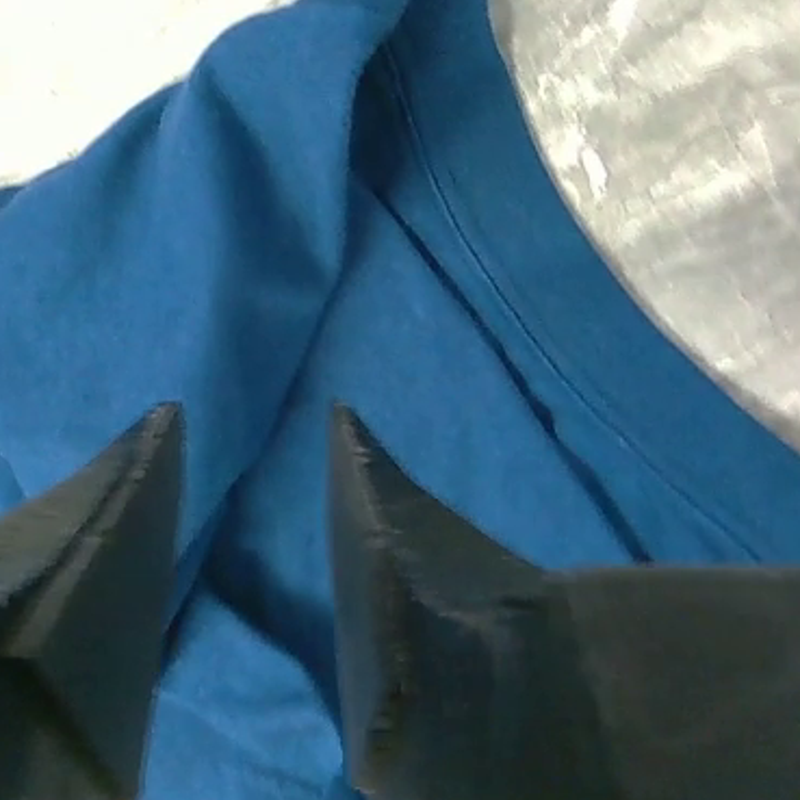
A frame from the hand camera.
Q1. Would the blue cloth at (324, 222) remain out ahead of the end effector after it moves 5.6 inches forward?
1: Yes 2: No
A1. 2

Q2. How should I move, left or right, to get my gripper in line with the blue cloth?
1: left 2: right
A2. 2

